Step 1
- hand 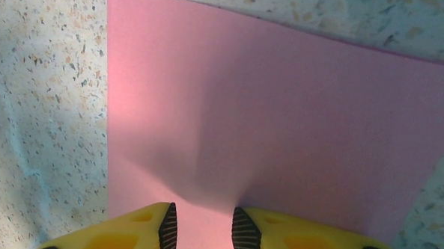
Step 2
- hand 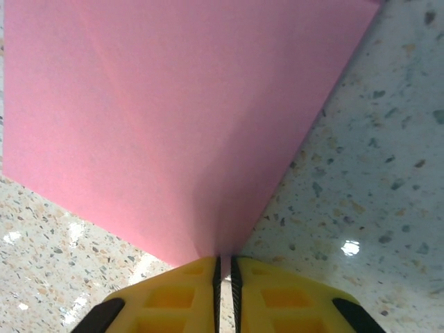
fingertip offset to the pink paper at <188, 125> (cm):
left 1.1, up 4.9, forward 0.7
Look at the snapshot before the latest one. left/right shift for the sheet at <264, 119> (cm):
right 1.4
